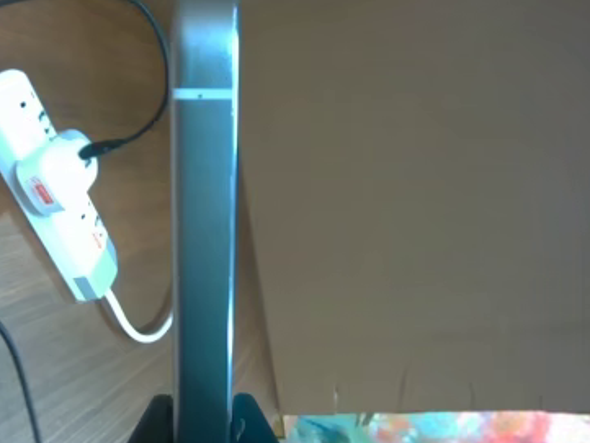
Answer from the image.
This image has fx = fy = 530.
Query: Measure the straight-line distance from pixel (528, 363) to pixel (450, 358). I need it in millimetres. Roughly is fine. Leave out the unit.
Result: 116
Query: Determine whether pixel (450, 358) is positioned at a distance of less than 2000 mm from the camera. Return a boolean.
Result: True
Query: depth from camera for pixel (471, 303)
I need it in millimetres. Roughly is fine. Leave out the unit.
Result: 913
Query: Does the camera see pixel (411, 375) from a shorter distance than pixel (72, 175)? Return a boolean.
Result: False
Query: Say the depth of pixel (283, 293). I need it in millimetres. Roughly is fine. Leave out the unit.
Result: 968
